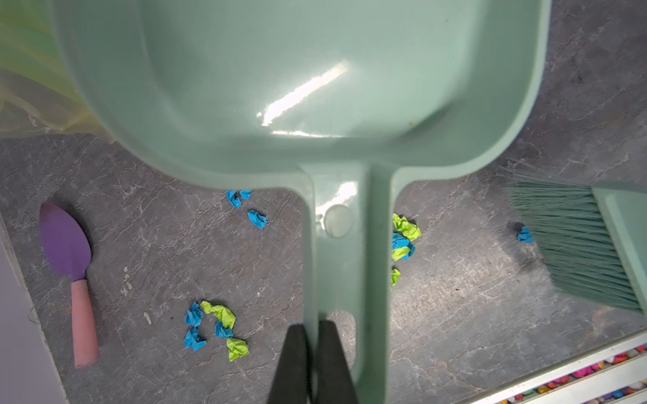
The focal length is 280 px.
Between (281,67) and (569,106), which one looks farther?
(569,106)

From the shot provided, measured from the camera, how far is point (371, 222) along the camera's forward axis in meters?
0.092

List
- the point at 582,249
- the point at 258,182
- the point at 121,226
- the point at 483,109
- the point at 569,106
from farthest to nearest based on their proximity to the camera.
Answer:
the point at 121,226
the point at 569,106
the point at 582,249
the point at 483,109
the point at 258,182

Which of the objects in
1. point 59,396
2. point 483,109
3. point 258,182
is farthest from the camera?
point 59,396

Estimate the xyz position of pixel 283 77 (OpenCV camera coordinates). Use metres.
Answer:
(-0.014, -0.040, 0.091)

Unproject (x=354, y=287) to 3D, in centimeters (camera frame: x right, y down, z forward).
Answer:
(1.0, 2.7, 9.7)

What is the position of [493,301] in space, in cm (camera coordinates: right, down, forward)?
(18.6, 10.2, 32.8)

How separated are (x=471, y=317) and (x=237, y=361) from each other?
28.6 centimetres

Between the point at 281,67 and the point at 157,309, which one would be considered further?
the point at 157,309

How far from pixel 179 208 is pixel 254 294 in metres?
0.145

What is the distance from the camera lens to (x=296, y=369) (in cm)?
7.5

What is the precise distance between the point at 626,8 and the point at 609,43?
0.122ft

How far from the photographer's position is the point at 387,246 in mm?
89

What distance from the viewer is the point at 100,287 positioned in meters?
0.375

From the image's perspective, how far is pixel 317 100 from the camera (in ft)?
0.321

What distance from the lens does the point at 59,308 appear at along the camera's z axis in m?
0.384

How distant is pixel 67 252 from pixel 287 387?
1.517 ft

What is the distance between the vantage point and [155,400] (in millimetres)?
375

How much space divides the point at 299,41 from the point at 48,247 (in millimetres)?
489

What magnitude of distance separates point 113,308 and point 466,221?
0.470m

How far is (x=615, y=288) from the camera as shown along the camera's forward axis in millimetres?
242

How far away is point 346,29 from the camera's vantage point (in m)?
0.094

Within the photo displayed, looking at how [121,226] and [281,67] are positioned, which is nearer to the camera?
[281,67]
